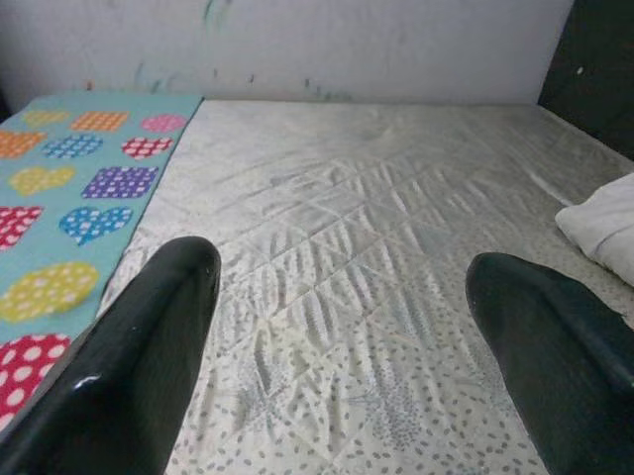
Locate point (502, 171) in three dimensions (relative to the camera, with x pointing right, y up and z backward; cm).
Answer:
(44.8, 16.2, -99.2)

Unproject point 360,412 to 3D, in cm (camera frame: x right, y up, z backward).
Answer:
(4.5, -20.2, -46.4)

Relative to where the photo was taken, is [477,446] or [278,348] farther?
[278,348]

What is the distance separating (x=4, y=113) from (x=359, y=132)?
1107 millimetres

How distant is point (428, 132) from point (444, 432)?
0.916 m

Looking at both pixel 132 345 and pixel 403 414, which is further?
pixel 403 414

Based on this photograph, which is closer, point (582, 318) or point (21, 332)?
point (582, 318)

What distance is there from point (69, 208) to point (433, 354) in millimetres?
706

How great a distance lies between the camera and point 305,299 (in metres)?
0.605

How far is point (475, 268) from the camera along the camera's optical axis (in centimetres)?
9.8

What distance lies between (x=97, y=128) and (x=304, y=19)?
67.9 centimetres

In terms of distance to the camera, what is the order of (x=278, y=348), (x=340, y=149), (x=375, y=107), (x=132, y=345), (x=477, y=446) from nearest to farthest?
1. (x=132, y=345)
2. (x=477, y=446)
3. (x=278, y=348)
4. (x=340, y=149)
5. (x=375, y=107)

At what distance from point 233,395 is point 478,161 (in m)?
0.844

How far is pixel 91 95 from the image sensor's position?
1.232 metres

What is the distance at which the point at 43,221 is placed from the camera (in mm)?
733

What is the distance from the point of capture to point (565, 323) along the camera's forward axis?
68 mm

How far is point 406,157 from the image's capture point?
1023mm

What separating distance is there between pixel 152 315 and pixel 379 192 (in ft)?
2.714

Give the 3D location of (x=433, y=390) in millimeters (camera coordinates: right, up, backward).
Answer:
(137, -187, -490)

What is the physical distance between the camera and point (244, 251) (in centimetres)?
68.9

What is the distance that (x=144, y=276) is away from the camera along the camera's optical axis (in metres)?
0.080

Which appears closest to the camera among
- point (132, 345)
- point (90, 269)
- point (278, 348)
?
point (132, 345)

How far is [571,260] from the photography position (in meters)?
0.716
